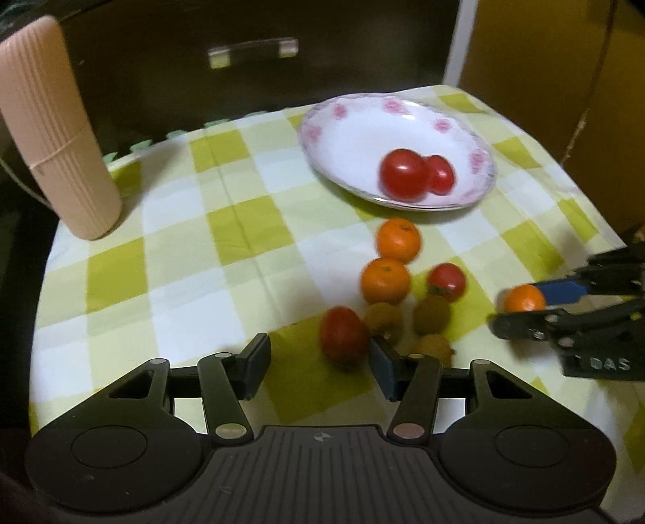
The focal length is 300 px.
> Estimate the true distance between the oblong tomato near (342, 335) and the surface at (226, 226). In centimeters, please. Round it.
13 centimeters
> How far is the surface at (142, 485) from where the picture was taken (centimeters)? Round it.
4 centimeters
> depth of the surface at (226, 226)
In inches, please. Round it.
9 inches
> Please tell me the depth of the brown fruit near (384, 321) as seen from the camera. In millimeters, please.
170 millimeters
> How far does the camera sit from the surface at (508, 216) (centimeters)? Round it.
25 centimeters
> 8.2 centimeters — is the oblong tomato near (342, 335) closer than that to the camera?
No
